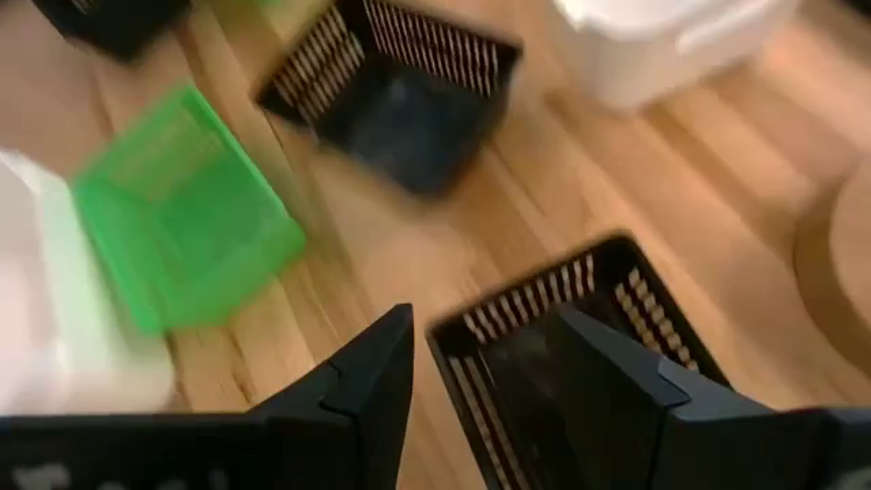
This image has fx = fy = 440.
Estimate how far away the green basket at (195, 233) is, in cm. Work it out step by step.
True size ≈ 14.6 cm
Edges: (119, 141), (239, 304)
Size in pixels = √((239 − 119)² + (304 − 141)²) = 202 px
Depth = focal length × true size ÷ size in pixels = 440 × 14.6 ÷ 202 = 31.8 cm
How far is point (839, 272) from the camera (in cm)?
20.9
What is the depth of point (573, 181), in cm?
28.7
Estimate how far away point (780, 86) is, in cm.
27.3
